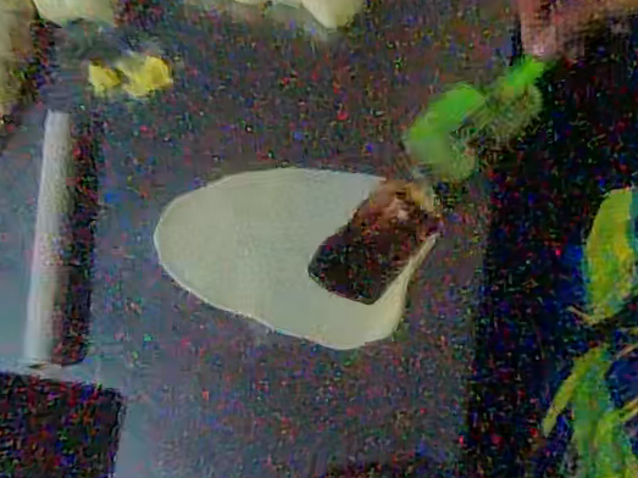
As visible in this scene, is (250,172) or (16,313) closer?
(16,313)

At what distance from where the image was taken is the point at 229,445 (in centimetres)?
40.6

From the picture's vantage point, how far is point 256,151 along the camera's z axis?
18.95 inches

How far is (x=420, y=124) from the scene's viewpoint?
1.521 feet

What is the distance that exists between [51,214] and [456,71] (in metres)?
0.280

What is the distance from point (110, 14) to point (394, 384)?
0.330 m

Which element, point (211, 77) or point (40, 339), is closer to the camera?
point (40, 339)

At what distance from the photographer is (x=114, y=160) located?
46.9 centimetres

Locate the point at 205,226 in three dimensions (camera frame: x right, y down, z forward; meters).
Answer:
(-0.076, -0.009, 0.462)

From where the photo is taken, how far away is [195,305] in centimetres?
43.9

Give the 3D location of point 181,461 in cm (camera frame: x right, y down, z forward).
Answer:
(-8.1, 13.1, 40.2)

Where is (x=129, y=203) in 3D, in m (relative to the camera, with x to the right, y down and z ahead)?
(-0.126, -0.024, 0.459)

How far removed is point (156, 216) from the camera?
0.458 m

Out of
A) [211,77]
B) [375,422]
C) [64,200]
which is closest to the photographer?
[375,422]

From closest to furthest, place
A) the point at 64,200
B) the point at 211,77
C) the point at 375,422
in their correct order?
the point at 375,422
the point at 64,200
the point at 211,77

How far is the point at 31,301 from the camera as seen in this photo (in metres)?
0.429

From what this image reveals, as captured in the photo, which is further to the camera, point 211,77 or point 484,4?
point 211,77

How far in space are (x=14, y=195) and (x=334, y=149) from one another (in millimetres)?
215

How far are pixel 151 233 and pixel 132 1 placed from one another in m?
0.179

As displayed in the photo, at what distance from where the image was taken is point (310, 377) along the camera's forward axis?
16.78 inches

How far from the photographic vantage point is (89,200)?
457 millimetres

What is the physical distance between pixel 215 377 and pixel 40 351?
0.108 metres
